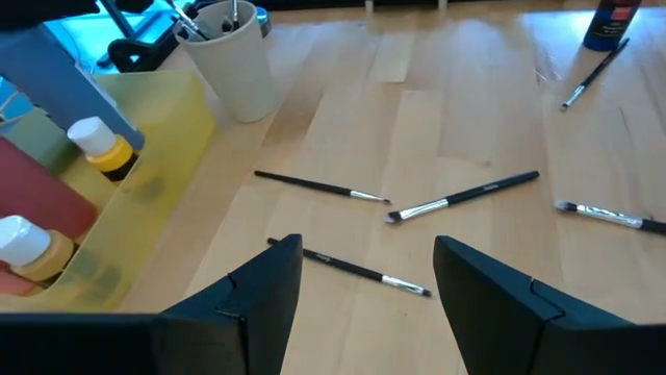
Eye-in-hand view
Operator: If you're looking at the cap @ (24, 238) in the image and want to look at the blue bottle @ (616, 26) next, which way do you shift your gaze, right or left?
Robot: Right
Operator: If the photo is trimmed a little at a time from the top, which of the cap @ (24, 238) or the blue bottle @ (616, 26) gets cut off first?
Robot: The blue bottle
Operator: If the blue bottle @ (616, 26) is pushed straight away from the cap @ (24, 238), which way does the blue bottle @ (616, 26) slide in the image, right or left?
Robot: Right
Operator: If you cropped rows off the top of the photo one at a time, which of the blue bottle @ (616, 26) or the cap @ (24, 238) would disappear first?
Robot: The blue bottle
